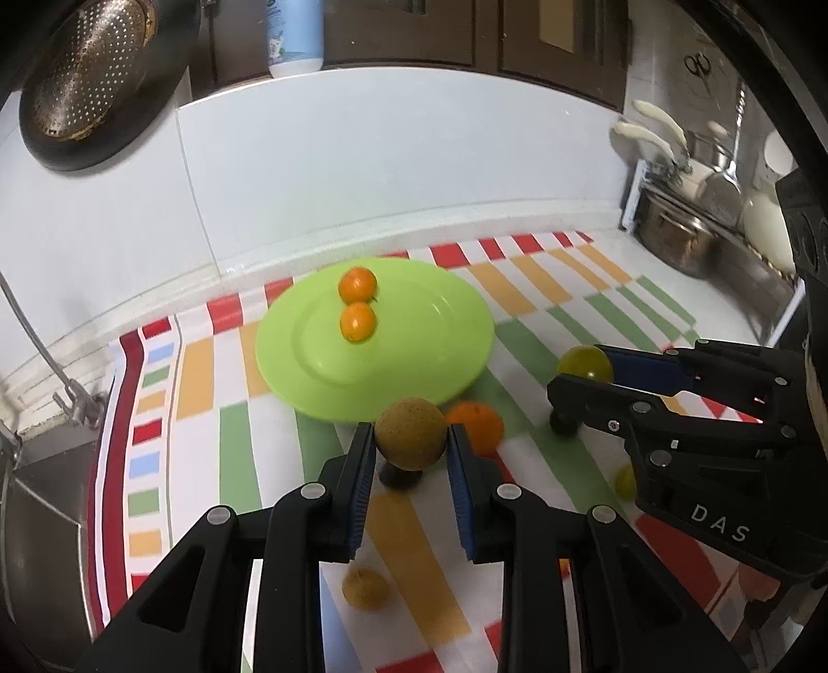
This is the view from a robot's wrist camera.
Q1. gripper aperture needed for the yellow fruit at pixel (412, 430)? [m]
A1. 0.027 meters.

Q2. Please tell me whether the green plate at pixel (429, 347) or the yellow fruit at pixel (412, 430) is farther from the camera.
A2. The green plate.

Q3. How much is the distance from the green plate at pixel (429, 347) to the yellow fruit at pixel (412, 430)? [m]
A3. 0.176 meters.

